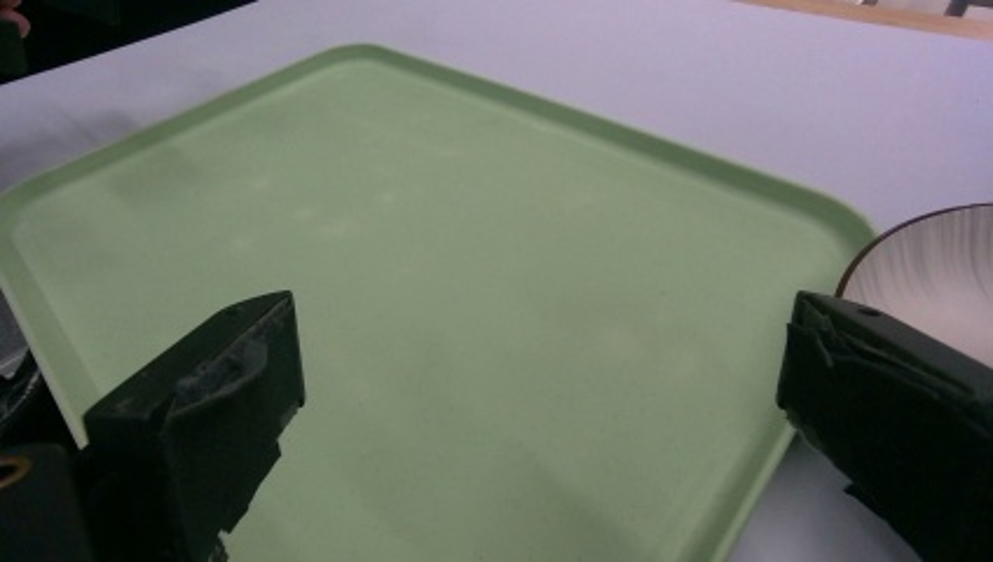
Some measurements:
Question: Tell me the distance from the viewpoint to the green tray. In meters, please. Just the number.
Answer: 0.196

